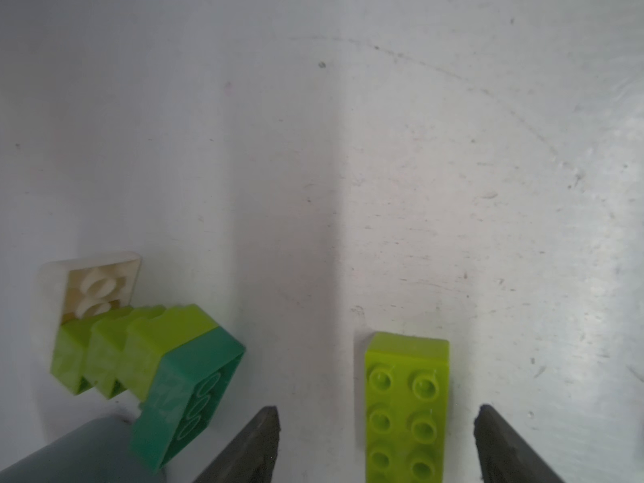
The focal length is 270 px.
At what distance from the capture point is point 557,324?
3.32 inches

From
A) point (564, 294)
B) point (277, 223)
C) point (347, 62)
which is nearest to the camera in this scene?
point (564, 294)

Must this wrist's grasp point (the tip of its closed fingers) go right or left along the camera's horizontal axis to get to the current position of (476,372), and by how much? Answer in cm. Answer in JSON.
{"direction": "right", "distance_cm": 4.7}

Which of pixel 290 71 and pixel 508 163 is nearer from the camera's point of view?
pixel 508 163

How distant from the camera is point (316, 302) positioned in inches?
4.87

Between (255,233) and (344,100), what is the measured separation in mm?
67

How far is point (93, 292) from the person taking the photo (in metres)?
0.149

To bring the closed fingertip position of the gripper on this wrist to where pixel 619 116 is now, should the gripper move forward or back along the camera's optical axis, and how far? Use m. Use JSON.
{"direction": "back", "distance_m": 0.018}

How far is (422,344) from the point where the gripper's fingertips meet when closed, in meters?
0.032

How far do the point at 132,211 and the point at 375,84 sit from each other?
0.140 m

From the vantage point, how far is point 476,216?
9.2 cm

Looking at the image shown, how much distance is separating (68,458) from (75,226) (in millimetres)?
117

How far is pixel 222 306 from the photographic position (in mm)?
146

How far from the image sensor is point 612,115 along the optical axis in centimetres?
7.3

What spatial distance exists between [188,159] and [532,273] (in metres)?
0.155

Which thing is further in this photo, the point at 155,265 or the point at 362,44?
the point at 155,265

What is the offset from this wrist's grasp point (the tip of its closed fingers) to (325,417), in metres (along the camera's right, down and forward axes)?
(-0.013, 0.026, 0.039)

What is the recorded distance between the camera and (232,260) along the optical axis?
0.140 m

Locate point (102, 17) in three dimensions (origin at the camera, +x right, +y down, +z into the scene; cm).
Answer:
(-9.9, -9.6, 15.0)

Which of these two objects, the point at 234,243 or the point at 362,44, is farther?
the point at 234,243

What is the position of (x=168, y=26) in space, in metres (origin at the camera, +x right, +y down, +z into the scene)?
(-0.065, -0.086, 0.135)

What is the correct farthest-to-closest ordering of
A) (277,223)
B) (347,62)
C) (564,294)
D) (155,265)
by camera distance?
(155,265), (277,223), (347,62), (564,294)

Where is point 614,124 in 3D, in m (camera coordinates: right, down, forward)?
(0.090, -0.035, 0.073)

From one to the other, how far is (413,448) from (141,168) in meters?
0.175

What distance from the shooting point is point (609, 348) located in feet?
0.256

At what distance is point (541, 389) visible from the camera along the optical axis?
8.9 cm

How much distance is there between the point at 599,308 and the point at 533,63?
0.262ft
